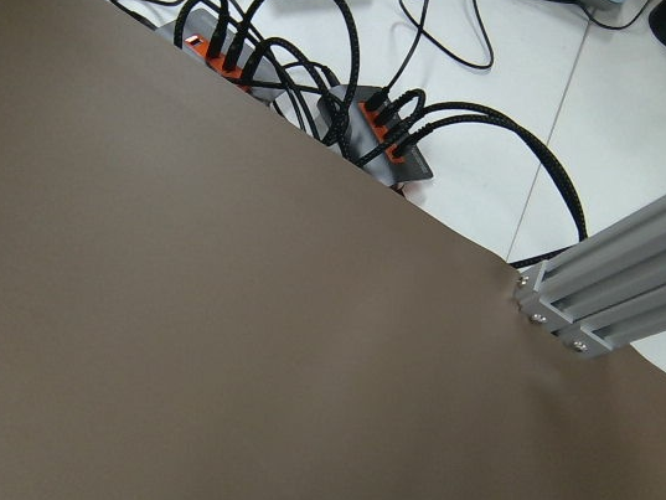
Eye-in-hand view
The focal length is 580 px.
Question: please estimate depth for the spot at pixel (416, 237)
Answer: 37.5 cm.

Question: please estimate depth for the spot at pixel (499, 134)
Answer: 56.3 cm.

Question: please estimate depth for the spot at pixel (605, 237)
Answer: 32.7 cm.

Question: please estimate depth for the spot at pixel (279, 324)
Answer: 31.5 cm.

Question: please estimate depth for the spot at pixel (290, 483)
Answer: 28.1 cm.

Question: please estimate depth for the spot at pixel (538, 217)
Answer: 53.6 cm.

